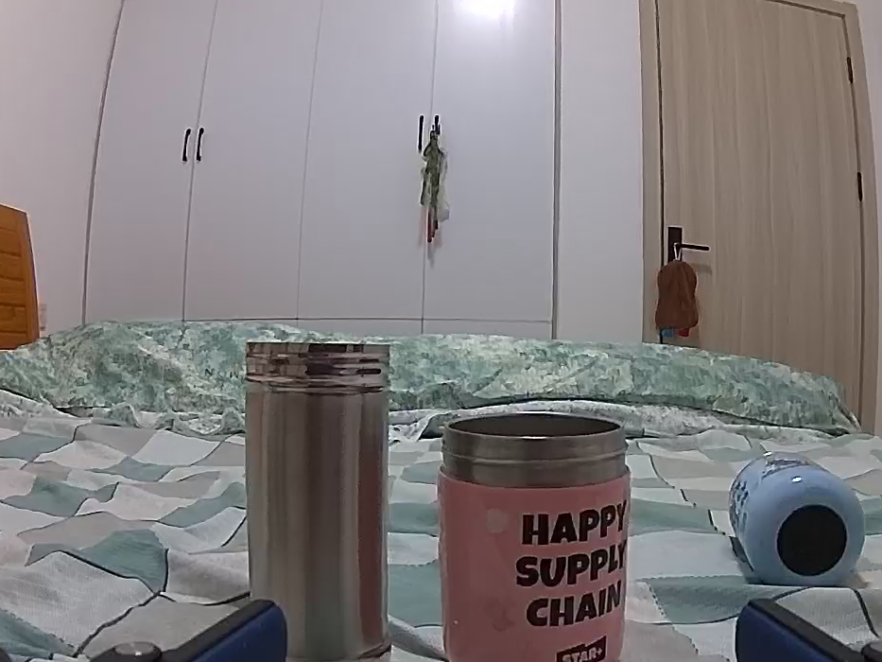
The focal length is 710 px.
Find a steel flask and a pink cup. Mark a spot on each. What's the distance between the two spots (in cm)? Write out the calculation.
Steel flask: pixel (319, 515), depth ~ 27.1 cm
Pink cup: pixel (533, 553), depth ~ 27.0 cm
Offset across the image ~ 8.6 cm
Depth offset = 27.1 - 27.0 = 0.1 cm
Distance = sqrt(offset across the image**2 + depth offset**2) = sqrt(8.6**2 + 0.1**2) = 8.6 cm
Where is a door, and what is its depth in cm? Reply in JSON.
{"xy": [758, 180], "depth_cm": 233.5}
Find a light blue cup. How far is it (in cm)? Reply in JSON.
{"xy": [798, 522], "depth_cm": 41.1}
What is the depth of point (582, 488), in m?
0.272
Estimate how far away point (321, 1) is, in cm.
218.6
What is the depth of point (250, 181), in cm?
225.1
